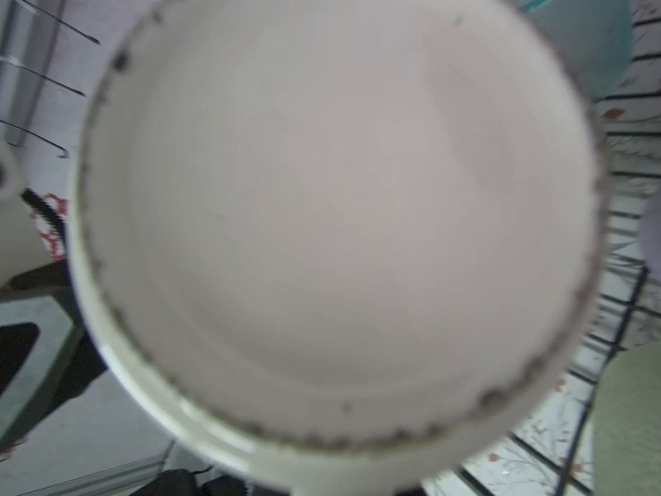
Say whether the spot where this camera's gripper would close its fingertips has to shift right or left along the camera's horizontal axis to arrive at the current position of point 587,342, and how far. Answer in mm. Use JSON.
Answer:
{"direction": "right", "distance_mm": 180}

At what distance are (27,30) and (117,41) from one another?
97mm

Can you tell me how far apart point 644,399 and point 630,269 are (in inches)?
4.23

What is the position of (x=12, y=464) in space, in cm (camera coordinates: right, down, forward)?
(-54.5, 34.8, 50.4)

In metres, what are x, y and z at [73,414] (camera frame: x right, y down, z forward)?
(-0.477, 0.289, 0.538)

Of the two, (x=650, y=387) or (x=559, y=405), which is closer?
(x=650, y=387)

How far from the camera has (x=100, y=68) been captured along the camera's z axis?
0.41 m

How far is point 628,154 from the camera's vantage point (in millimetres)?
191

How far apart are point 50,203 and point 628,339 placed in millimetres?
677

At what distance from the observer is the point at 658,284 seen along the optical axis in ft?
0.56

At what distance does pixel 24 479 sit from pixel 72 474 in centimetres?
6.9

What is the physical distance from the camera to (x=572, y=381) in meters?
0.19

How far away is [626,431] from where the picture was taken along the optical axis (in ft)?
0.35

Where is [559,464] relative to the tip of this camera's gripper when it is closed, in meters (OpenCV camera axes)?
(0.159, 0.095, 0.097)

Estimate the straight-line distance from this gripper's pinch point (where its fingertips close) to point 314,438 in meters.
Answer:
0.05

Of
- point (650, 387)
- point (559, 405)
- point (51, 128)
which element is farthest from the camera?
point (51, 128)

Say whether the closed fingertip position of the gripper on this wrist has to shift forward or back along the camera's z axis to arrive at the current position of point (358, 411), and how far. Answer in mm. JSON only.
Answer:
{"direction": "back", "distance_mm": 46}

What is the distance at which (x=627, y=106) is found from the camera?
196 millimetres

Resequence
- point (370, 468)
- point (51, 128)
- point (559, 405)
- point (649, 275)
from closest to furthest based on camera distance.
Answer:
point (370, 468)
point (649, 275)
point (559, 405)
point (51, 128)

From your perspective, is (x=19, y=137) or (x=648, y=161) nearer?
(x=648, y=161)

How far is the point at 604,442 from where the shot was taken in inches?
4.45

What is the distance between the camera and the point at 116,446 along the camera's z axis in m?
0.61

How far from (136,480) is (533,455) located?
78.3cm

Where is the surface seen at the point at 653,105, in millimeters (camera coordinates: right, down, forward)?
(229, -95, 186)

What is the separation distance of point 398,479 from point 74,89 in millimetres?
577

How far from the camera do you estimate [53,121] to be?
402 millimetres
